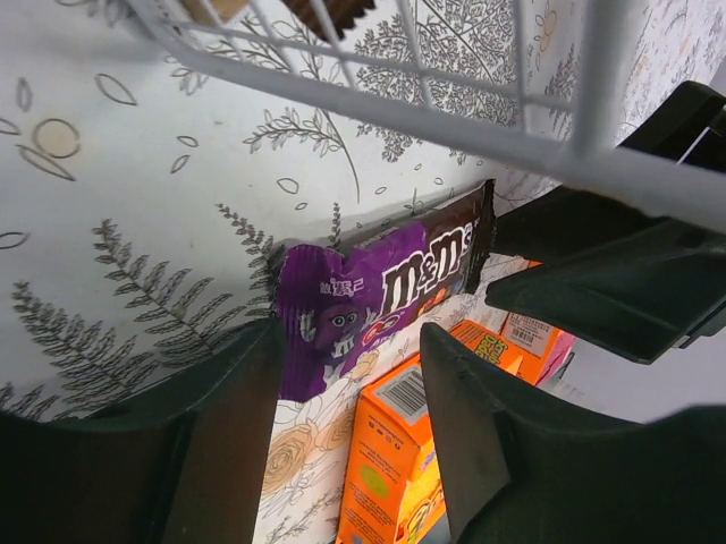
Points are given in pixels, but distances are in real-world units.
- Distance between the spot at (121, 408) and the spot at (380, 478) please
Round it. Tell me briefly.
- Around 19 centimetres.
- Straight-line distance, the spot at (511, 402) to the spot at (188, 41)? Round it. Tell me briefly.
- Roughly 9 centimetres in a straight line.
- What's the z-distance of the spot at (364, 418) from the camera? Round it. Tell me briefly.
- 22 centimetres or so.
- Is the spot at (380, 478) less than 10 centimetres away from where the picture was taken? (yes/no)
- No.
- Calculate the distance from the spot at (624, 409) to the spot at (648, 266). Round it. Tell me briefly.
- About 67 centimetres.
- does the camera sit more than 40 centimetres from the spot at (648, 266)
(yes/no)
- No.
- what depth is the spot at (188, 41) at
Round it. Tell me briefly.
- 8 centimetres, roughly.
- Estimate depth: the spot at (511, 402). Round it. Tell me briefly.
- Estimated at 8 centimetres.
